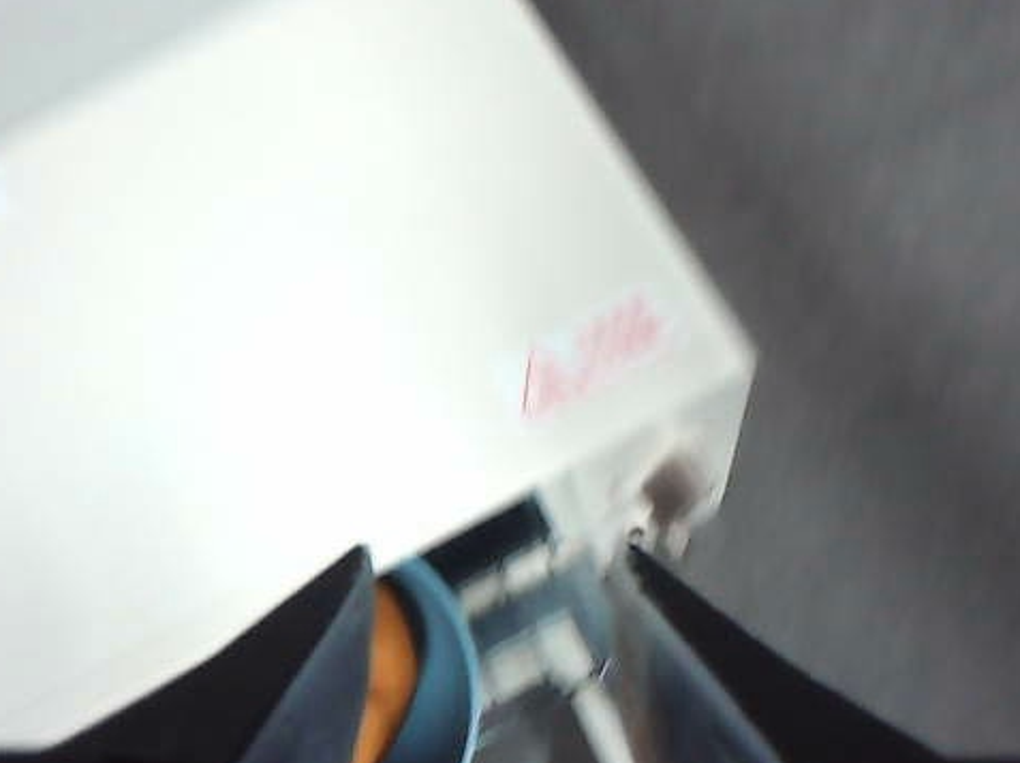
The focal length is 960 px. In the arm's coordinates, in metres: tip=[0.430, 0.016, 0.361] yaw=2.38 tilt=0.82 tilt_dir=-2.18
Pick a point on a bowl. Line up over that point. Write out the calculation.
Bowl: at (443, 684)
Where the gripper would land: (584, 696)
Error right in the image ≈ -0.058 m
Error up in the image ≈ 0.016 m
Image right, in the arm's axes = (cos(yaw), sin(yaw)) = (cos(2.38), sin(2.38)) = (-0.724, 0.690)
Image up, in the arm's axes = (-sin(yaw), cos(yaw)) = (-0.690, -0.724)
Move = error right · image right + error up · image up = -0.058 · (-0.724, 0.690) + 0.016 · (-0.690, -0.724) = (0.031, -0.052) m
Target = tip + move = (0.430, 0.016) + (0.031, -0.052) = (0.461, -0.036) m
Length of the move = √(0.031² + (-0.052)²) = 0.061 m
Already lined up (within 0.02 m)? 0.061 ≥ 0.02, so no
